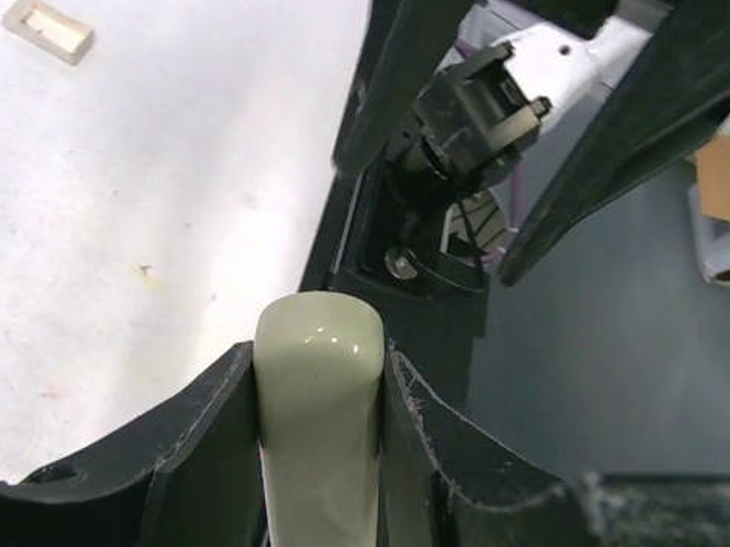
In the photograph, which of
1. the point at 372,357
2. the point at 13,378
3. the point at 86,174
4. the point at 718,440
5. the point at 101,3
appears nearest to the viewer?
the point at 372,357

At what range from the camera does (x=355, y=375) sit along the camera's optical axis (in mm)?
126

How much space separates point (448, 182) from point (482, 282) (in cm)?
10.1

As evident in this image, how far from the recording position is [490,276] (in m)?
0.551

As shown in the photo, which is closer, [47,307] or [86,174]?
[47,307]

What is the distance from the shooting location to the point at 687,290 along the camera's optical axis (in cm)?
67.9

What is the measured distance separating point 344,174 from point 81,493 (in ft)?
0.425

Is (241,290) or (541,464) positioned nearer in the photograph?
(241,290)

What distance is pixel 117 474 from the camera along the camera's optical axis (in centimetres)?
7.2

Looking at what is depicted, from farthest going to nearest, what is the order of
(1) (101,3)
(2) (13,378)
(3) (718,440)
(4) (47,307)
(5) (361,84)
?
(3) (718,440)
(1) (101,3)
(4) (47,307)
(2) (13,378)
(5) (361,84)

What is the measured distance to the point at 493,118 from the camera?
41.2 centimetres

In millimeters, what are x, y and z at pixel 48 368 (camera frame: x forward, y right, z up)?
(359, -192, -57)

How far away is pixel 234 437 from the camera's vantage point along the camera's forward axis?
11.5 cm

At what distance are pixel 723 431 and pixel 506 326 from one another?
0.271 meters

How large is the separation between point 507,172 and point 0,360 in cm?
35.7

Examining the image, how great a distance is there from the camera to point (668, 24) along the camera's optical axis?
0.126 meters

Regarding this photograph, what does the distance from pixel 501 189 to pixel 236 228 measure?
28.1 centimetres

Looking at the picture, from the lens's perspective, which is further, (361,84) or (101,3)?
(101,3)

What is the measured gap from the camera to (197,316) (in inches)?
16.32

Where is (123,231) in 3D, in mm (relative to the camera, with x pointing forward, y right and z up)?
(413, -166, 29)

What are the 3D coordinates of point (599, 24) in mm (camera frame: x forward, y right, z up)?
(178, 67, 71)

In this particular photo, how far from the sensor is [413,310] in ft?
1.643

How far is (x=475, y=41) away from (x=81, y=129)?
43.2cm
